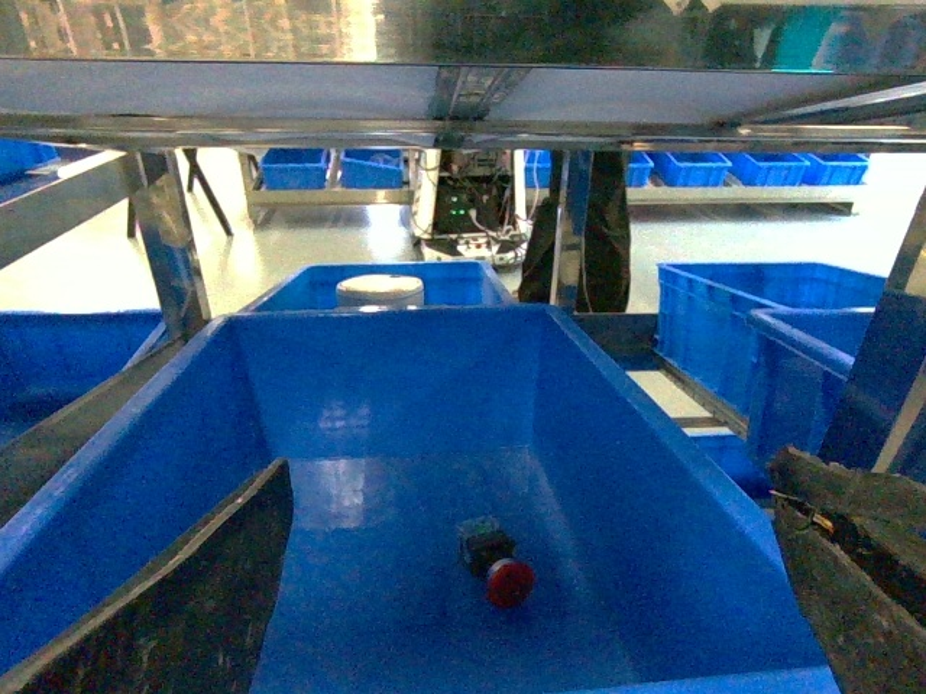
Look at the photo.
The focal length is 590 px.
the red button grip opening: 3cm
camera-to-red button distance: 43cm
